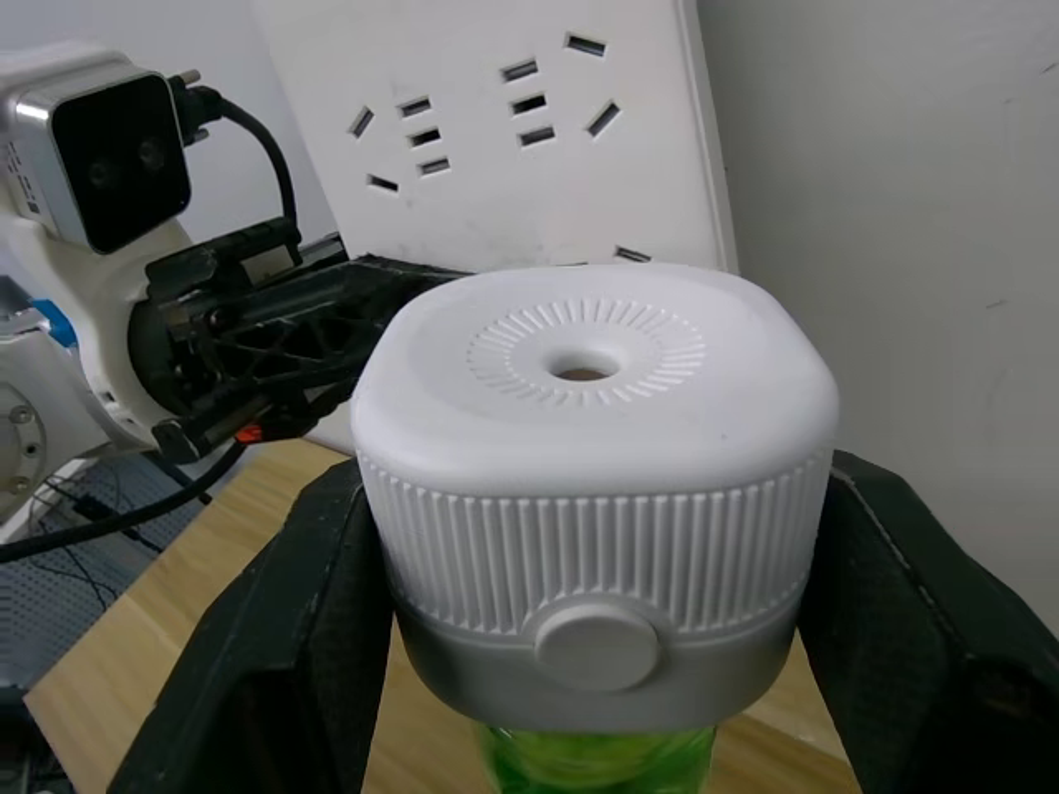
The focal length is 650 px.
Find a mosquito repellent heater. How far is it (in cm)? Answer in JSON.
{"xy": [594, 472], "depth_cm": 6.1}
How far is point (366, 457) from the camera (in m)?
0.070
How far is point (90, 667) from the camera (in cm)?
47.6
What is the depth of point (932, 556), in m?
0.065
